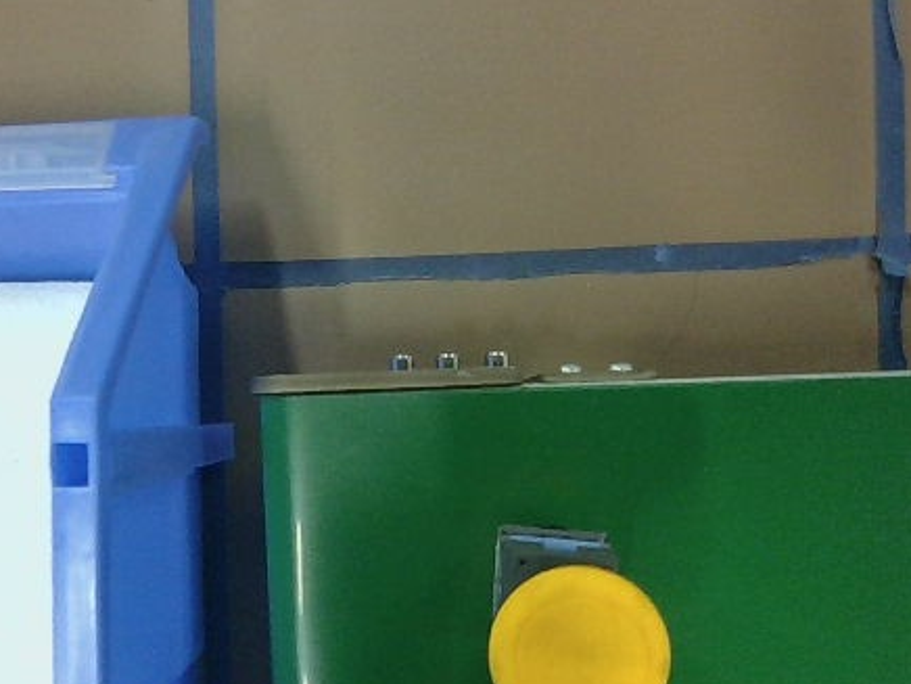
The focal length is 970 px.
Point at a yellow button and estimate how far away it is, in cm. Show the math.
Location: (577, 645)
Edges: (489, 654), (669, 654)
Size in pixels = 669 - 489 = 180 px
Actual size ≈ 4.8 cm
Distance from the camera = focal length × actual size / size in pixels = 970 × 4.8 / 180 = 25.9 cm
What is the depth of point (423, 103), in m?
0.355
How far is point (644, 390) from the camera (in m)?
0.276
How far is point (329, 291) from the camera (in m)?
0.358
